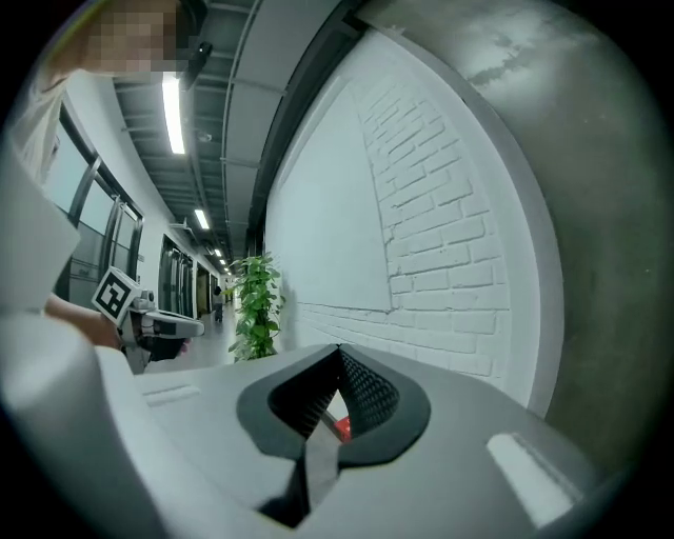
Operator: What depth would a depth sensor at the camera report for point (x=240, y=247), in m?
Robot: 5.200 metres.
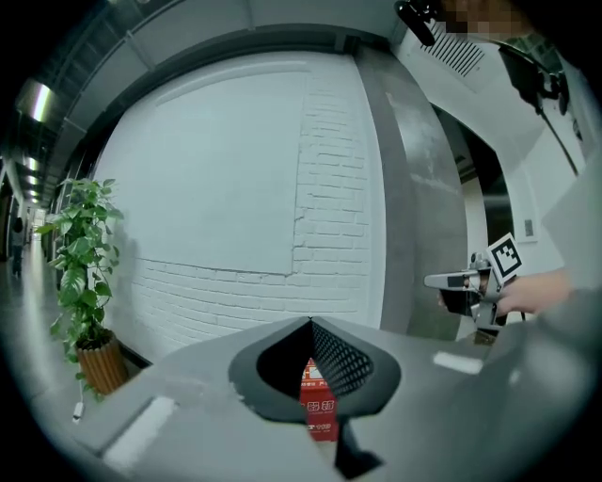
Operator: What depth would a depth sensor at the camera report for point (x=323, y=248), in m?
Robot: 0.661 metres.
